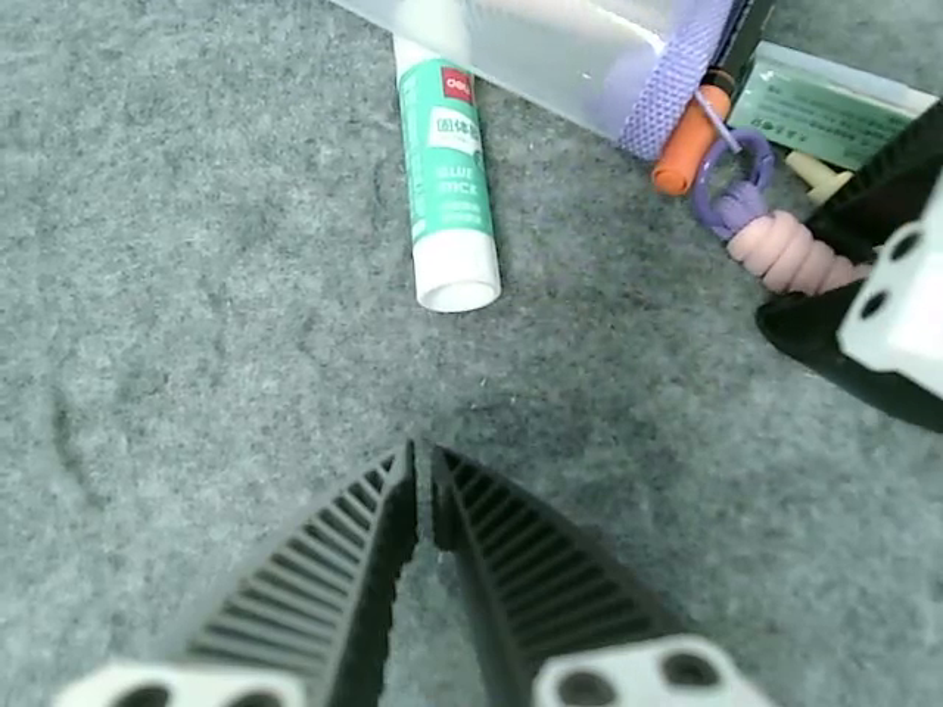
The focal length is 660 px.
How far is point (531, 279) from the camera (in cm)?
16.8
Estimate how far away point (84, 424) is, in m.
0.160
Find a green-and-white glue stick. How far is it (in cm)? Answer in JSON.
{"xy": [450, 209], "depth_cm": 15.3}
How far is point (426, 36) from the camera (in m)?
0.164
